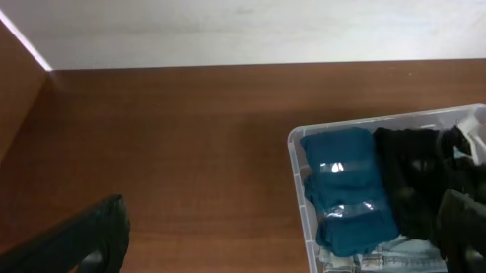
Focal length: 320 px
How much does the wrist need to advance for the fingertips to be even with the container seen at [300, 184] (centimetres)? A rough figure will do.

Around 32cm forward.

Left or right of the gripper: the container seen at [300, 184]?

For the container seen at [300, 184], it's right.

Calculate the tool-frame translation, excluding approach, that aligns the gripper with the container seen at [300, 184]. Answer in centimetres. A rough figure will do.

Move the gripper 2cm right and 28cm down.

